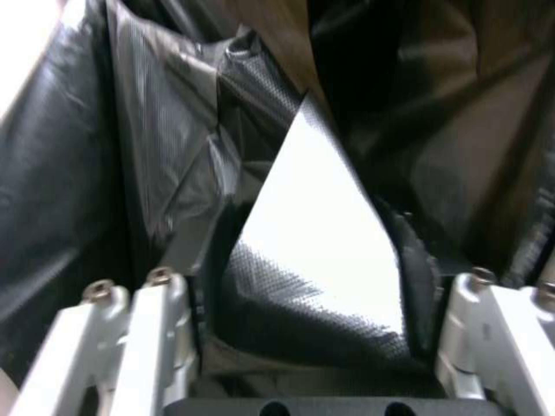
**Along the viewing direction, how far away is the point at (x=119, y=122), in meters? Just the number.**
0.17

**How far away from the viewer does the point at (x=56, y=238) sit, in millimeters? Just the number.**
149

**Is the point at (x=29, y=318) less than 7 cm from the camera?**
no

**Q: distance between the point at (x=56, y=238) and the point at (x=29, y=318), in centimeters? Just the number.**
3

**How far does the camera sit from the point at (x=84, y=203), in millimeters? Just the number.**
159

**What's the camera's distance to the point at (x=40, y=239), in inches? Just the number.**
6

